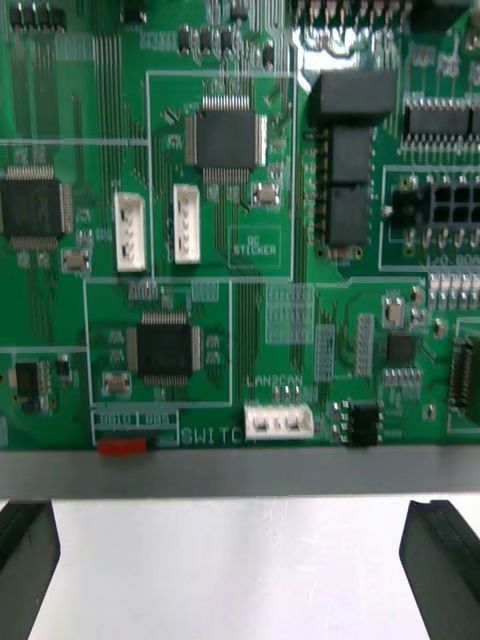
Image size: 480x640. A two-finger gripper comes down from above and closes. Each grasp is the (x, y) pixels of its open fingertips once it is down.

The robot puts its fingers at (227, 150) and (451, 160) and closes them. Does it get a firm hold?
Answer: No

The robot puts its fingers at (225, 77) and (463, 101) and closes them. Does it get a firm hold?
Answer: Yes

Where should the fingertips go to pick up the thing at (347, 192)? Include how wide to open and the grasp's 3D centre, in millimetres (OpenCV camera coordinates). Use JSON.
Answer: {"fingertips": [[227, 118], [460, 93]], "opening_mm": 40, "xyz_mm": [19, -36, 65]}

